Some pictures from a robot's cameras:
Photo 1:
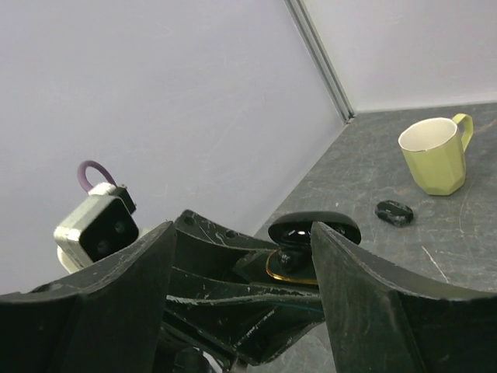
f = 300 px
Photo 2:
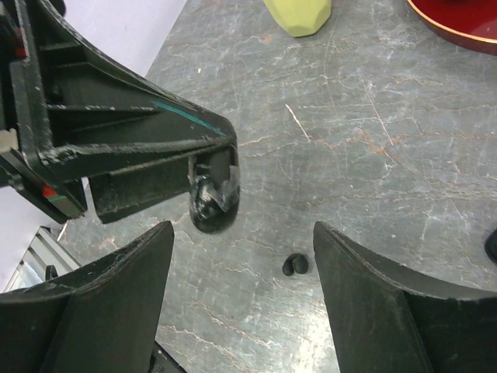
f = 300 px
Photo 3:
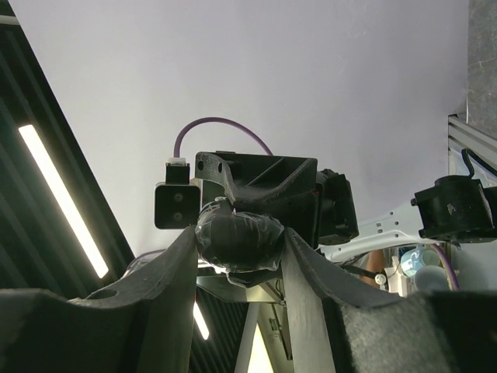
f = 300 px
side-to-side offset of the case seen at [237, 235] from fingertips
Left by 0.002 metres
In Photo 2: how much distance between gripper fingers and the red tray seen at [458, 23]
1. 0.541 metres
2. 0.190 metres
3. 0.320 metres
3
